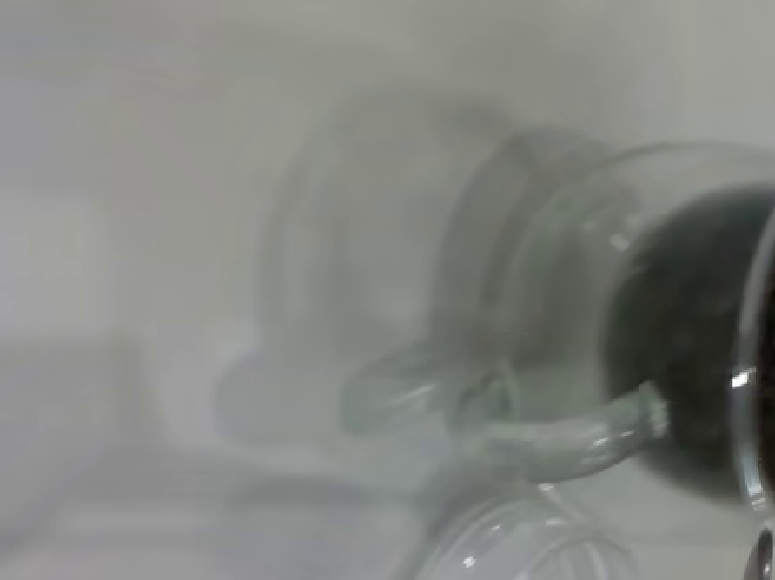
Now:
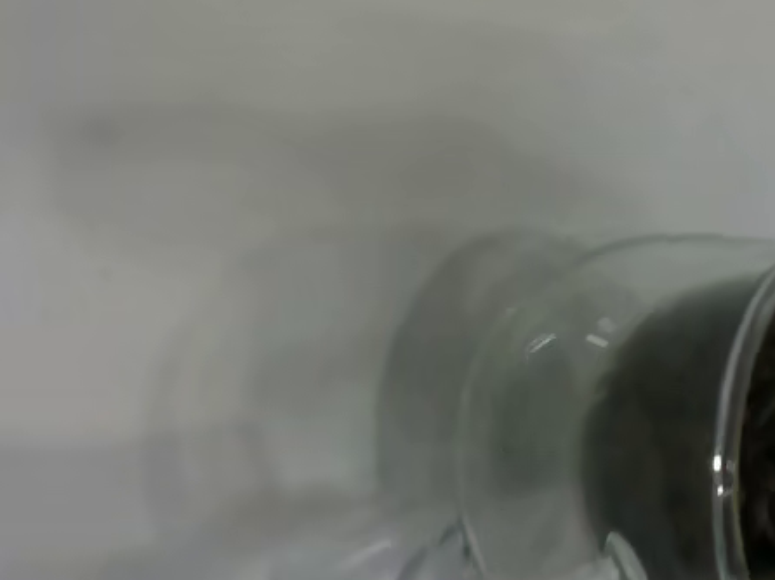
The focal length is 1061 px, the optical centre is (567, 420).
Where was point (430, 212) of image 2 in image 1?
[497, 96]
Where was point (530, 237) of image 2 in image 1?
[573, 135]
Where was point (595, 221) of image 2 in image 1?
[625, 131]
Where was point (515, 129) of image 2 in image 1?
[571, 34]
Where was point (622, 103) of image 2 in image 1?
[658, 29]
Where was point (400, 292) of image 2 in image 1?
[466, 163]
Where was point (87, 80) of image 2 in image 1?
out of view
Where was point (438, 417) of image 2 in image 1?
[484, 282]
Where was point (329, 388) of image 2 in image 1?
[402, 237]
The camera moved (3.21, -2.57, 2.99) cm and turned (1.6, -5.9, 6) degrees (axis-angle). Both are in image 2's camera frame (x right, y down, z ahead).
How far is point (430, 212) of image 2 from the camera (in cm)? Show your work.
Match in image 1: (497, 96)
Lens distortion: small
With the camera's turn undone = (497, 96) rotated by (-1.6, 5.9, -6) degrees = (575, 132)
Disparity in x = 575 − 430 = 145 px
Pixels from centre = 575 − 567 = 8 px
Depth = (focal length × move right − pixels from centre × move ahead) / disparity = (1061 × 3.21 − 8 × 2.99) / 145 = (3405.81 − 23.92) / 145 = 3381.89 / 145 = 23.3 cm
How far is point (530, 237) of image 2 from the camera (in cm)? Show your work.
Match in image 1: (573, 135)
Lens distortion: small
With the camera's turn undone = (573, 135) rotated by (-1.6, 5.9, -6) degrees = (654, 161)
Disparity in x = 654 − 530 = 124 px
Pixels from centre = 654 − 567 = 87 px
Depth = (focal length × move right − pixels from centre × move ahead) / disparity = (1061 × 3.21 − 87 × 2.99) / 124 = (3405.81 − 260.13) / 124 = 3145.68 / 124 = 25.4 cm
